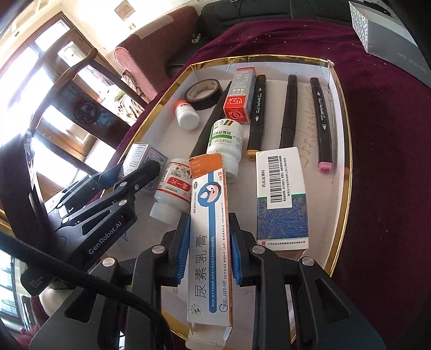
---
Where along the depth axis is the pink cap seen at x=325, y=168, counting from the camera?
0.119 meters
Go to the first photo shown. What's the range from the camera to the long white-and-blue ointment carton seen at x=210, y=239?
0.099 meters
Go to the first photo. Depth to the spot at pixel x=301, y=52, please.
0.214 meters
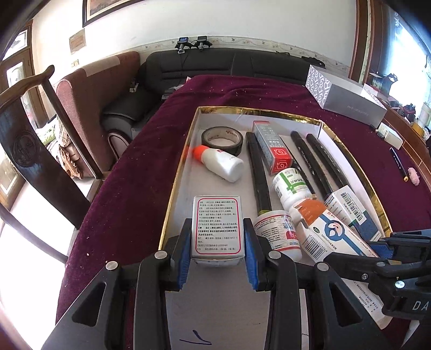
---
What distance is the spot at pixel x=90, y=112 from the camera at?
0.824 meters
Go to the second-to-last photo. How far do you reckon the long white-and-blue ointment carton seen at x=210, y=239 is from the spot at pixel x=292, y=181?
0.067 meters
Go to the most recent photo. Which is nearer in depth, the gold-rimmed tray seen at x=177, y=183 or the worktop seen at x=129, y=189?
the gold-rimmed tray
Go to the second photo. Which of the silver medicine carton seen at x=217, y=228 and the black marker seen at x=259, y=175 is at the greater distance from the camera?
the black marker
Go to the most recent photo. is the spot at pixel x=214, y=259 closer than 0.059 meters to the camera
nope
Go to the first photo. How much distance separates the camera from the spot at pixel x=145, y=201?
0.193 meters
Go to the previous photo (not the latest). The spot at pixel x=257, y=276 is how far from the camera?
0.065 meters
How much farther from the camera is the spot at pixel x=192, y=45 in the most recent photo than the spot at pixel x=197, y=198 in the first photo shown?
0.982 meters
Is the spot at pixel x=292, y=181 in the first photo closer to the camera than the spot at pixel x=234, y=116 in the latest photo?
yep
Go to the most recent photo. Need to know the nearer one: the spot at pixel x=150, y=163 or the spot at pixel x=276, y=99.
the spot at pixel x=150, y=163
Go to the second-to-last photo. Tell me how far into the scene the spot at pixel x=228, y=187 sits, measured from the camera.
0.158 meters
